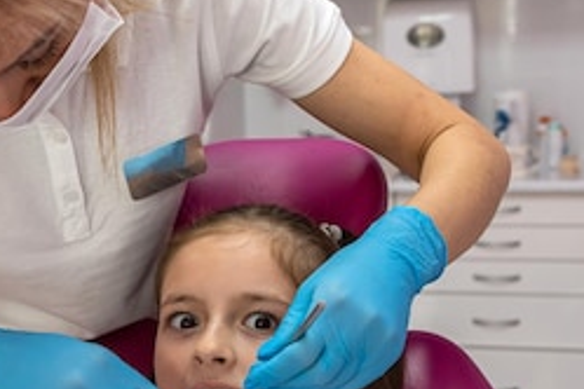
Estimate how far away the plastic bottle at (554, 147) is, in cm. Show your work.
Endpoints: (554, 117), (557, 177)
Physical size ≈ 18.4 cm
Size in pixels = sqrt((557 - 554)^2 + (177 - 117)^2) = 60 px
Focal length ≈ 1100 px
Depth = focal length * physical size / size in pixels = 1100 * 18.4 / 60 = 337.3 cm
